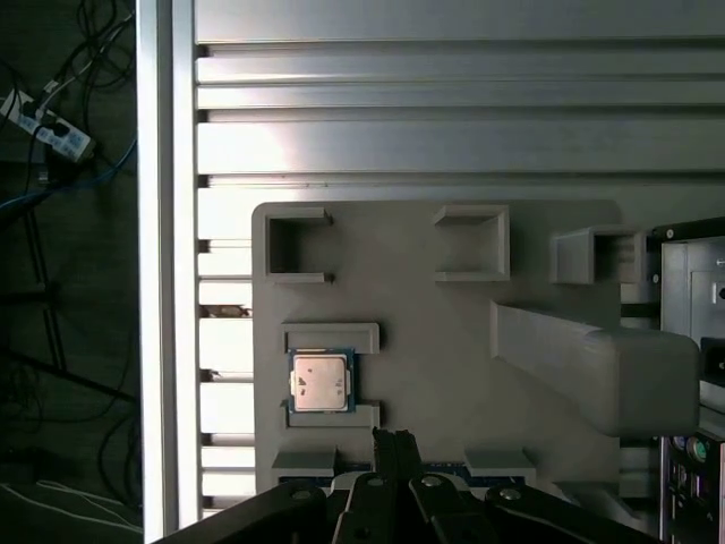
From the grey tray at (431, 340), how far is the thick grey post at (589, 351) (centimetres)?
13.5 cm.
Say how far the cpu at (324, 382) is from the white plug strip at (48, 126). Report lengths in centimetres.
119.4 cm.
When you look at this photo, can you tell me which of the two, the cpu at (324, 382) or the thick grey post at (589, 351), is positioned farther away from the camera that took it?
The cpu.
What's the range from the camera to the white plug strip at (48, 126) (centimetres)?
108.1 cm.
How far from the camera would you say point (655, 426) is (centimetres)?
12.6 cm.
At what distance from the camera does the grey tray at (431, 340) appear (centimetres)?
26.6 cm.
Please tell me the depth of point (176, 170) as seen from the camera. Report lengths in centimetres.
27.3 cm.
